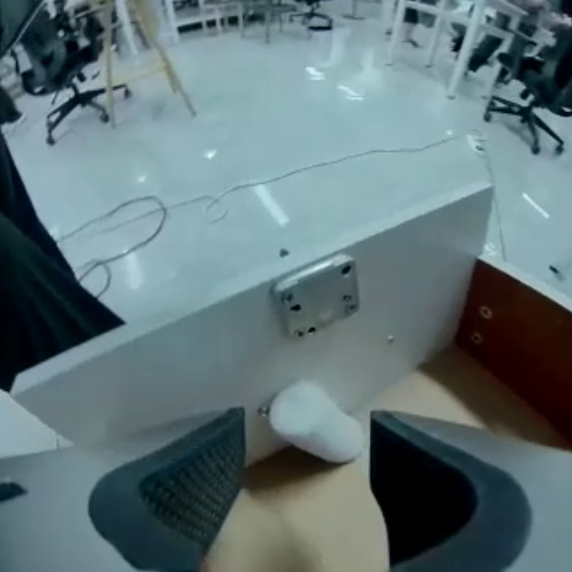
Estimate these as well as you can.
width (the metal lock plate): 0.044 m.
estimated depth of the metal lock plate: 0.130 m.
